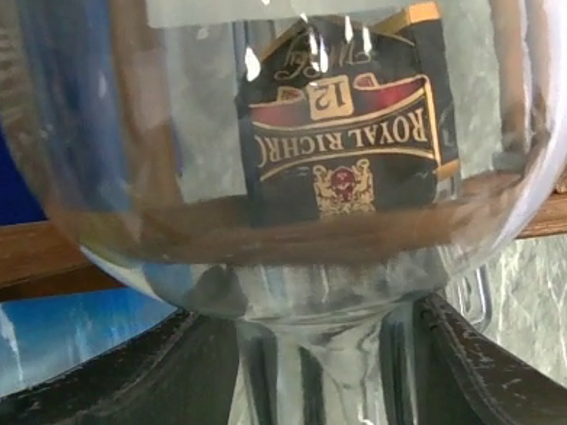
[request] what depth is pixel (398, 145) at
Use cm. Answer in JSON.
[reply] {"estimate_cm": 8.5}
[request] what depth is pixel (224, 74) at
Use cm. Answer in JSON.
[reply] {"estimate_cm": 8.4}
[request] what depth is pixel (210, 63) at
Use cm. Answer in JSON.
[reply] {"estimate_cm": 8.4}
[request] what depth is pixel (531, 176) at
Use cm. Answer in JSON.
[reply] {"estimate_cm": 9.5}
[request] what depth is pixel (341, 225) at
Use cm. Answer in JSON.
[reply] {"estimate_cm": 8.7}
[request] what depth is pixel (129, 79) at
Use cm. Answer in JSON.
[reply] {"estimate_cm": 8.7}
